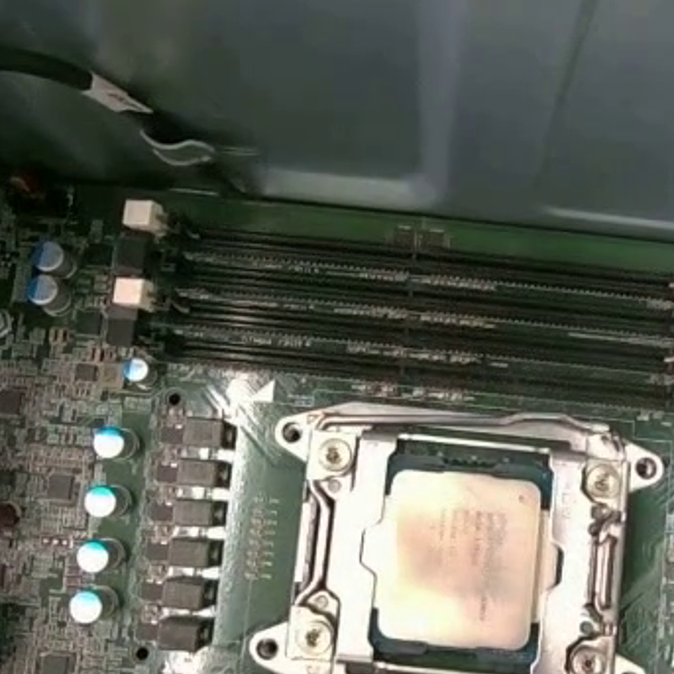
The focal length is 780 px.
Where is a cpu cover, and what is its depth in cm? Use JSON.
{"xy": [588, 543], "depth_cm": 20.0}
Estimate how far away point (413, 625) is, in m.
0.195
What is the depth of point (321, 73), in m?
0.156
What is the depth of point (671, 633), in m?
0.205
